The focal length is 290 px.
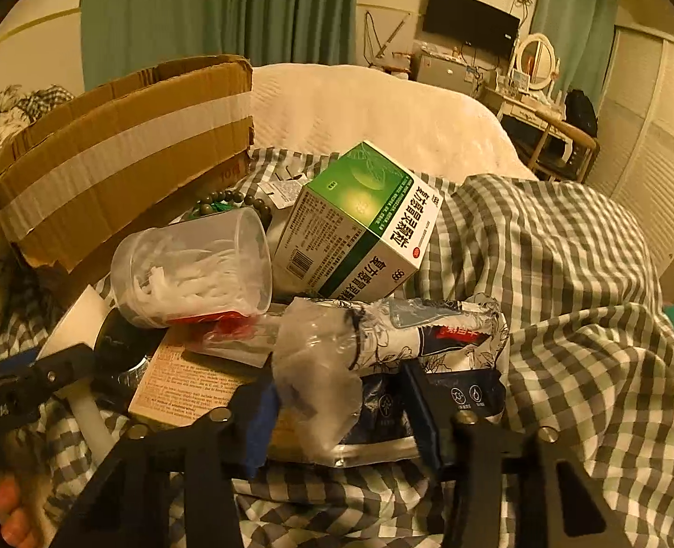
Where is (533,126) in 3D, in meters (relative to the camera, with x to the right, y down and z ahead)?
(1.414, -1.095, 1.531)

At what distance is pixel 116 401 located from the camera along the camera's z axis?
5.04 inches

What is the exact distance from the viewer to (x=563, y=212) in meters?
0.23

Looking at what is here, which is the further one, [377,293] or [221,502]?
[377,293]

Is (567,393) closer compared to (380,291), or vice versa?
(567,393)

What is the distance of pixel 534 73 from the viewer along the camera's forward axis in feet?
4.80

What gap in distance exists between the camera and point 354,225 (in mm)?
153

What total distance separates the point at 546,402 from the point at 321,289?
6.27 inches

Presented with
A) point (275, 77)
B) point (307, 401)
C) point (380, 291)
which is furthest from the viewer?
point (275, 77)

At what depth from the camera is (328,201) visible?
15.0 centimetres

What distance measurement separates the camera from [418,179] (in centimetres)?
20.3

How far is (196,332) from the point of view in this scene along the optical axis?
15.0 centimetres

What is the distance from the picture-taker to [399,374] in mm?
105

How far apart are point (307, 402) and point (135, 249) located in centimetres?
12.8

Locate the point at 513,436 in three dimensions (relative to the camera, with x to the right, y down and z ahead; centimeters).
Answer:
(5.1, 4.6, 6.2)

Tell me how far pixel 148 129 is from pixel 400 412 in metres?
0.26

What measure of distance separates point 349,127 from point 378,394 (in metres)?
0.40
